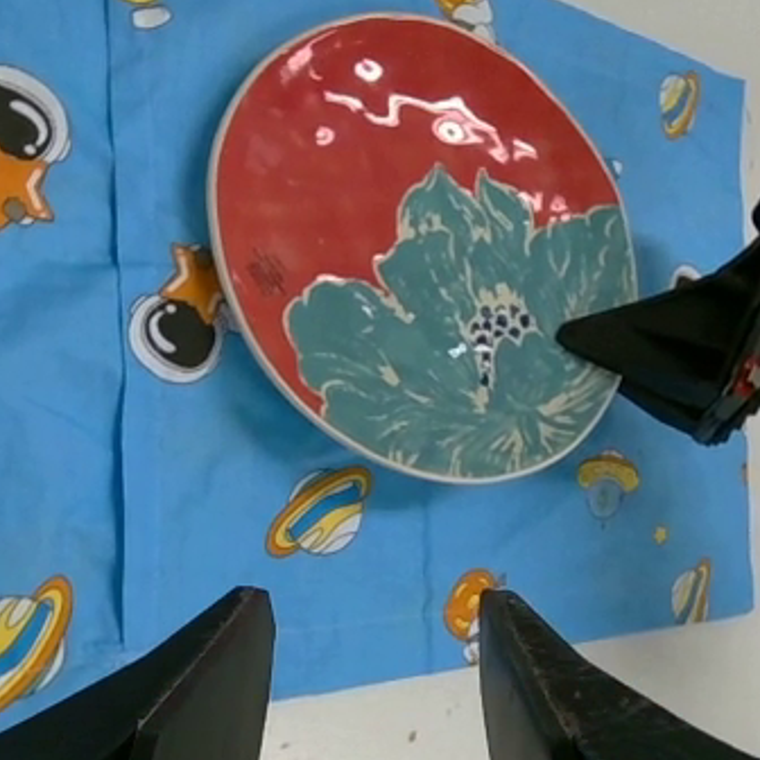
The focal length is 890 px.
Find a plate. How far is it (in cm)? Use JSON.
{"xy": [421, 249], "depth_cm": 40.6}
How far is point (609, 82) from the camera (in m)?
0.512
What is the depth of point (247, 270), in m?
0.355
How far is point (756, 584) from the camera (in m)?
0.608
